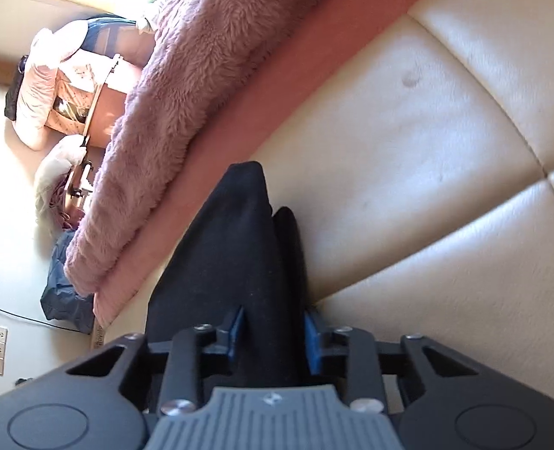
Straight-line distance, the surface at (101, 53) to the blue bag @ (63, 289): 1.500m.
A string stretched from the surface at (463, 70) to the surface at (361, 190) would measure 0.079m.
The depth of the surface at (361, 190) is 0.154m.
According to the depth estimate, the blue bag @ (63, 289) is 1.282m from the camera.
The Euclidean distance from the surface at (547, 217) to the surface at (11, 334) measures 1.914m.
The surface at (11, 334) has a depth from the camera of 1.163m.
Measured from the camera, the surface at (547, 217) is 0.078m away.
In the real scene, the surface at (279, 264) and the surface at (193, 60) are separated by 0.208m, point to point.
